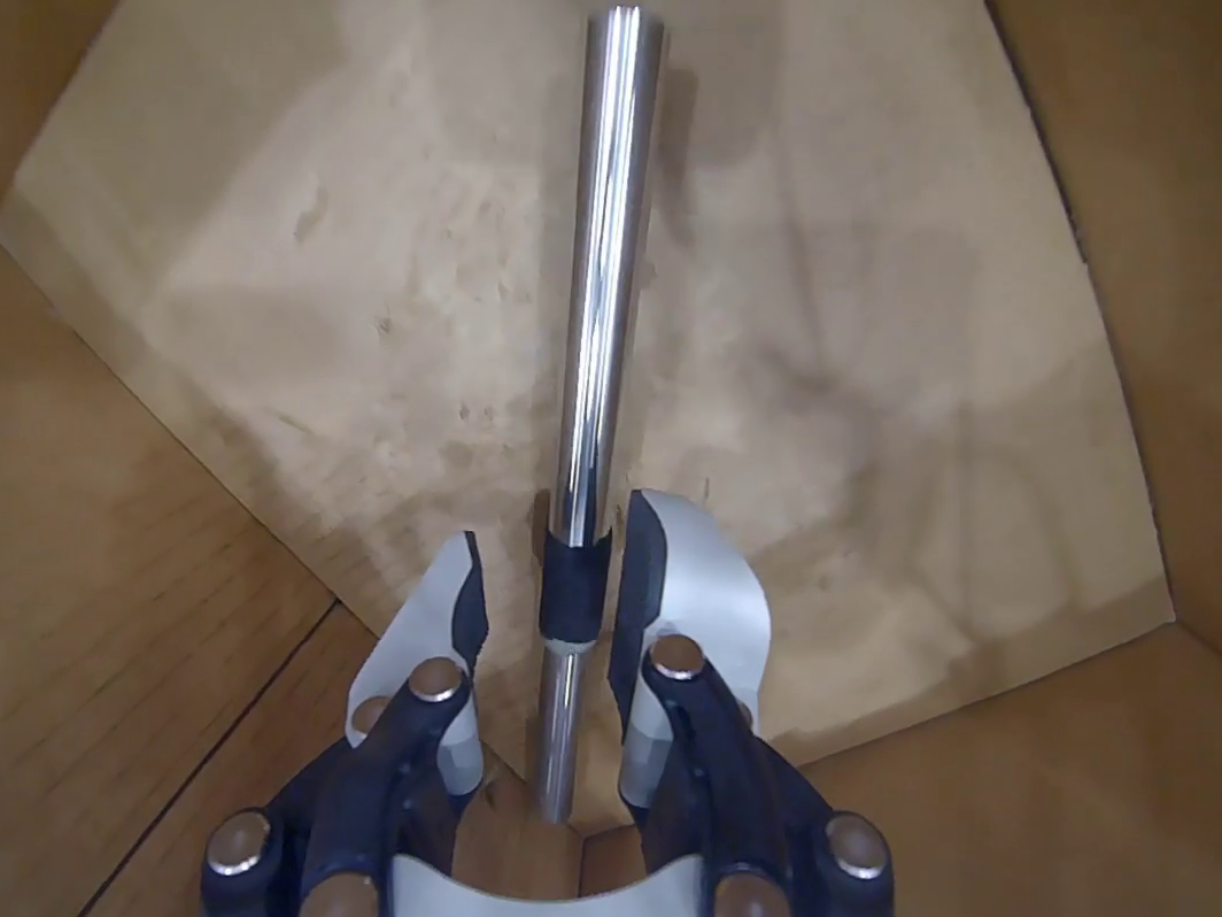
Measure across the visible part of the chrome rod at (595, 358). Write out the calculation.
Physical size ≈ 21.5 cm
Edge pixels: (554, 820), (628, 7)
Apparent size = √((628 - 554)² + (820 - 7)²) = 816 px
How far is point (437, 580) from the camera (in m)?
0.106
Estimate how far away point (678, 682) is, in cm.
8.2
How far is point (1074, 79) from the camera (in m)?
0.094
